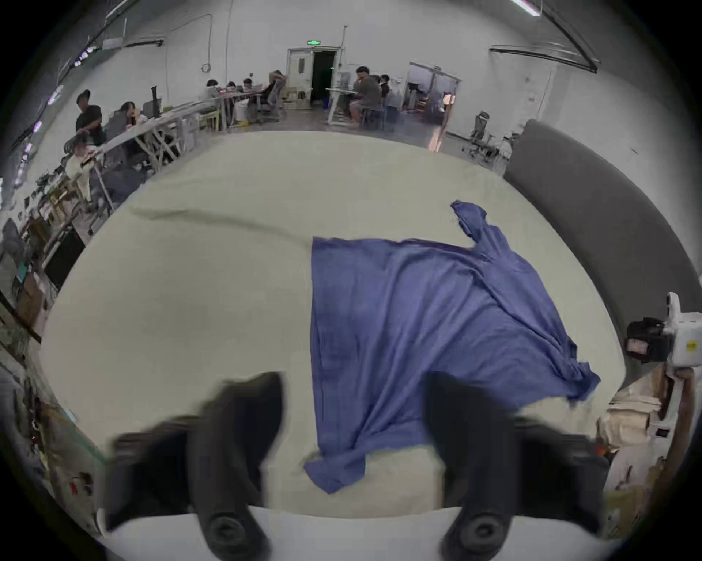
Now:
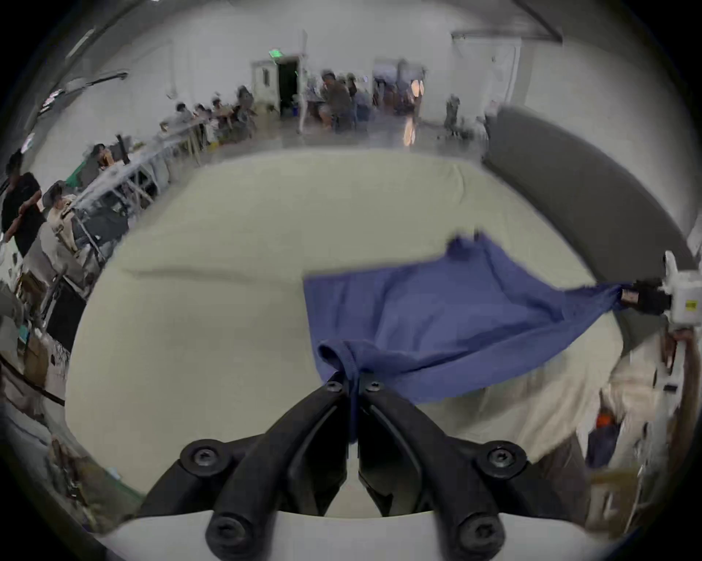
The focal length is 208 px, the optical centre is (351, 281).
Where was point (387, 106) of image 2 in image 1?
[417, 112]
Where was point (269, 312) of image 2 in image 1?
[273, 265]
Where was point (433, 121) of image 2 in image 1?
[460, 134]
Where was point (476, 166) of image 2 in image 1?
[498, 177]
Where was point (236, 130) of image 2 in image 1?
[264, 112]
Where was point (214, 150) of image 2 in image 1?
[241, 127]
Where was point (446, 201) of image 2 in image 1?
[466, 200]
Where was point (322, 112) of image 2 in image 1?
[352, 106]
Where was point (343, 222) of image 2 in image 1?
[362, 197]
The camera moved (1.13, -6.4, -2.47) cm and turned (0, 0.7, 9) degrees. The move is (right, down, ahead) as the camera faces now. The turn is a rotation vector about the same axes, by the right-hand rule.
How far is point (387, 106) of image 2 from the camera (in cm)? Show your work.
In image 1: (417, 112)
Lens distortion: too large to triangulate
Estimated depth ≈ 524.9 cm
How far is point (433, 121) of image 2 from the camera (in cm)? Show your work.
In image 1: (460, 134)
Lens distortion: too large to triangulate
Estimated depth ≈ 541.5 cm
